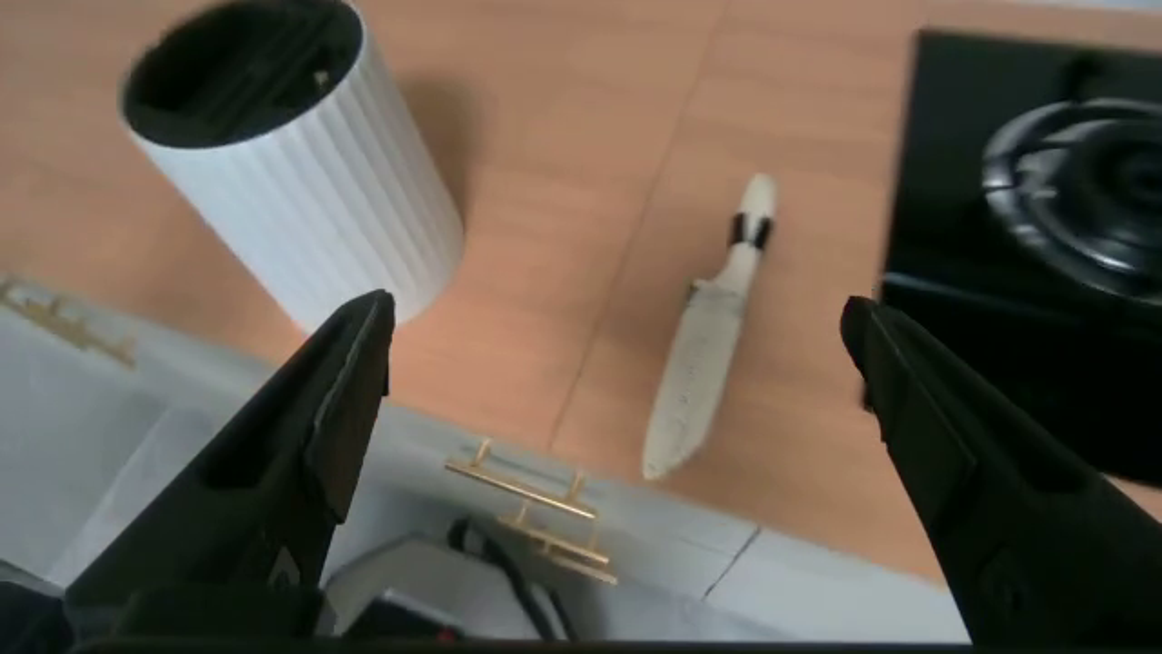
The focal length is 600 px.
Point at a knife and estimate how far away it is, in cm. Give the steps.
Position in the image: (707, 346)
Opposite edges: (682, 320), (737, 337)
Span in the image = √((737 − 682)² + (337 − 320)²) = 58 px
Physical span ≈ 4.2 cm
Distance from the camera = focal length × physical span / span in the image = 600 × 4.2 / 58 = 43.4 cm
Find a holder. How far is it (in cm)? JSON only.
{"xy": [298, 164], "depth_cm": 31.9}
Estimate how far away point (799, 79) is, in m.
0.582
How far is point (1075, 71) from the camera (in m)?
0.548
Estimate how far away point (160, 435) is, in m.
1.375
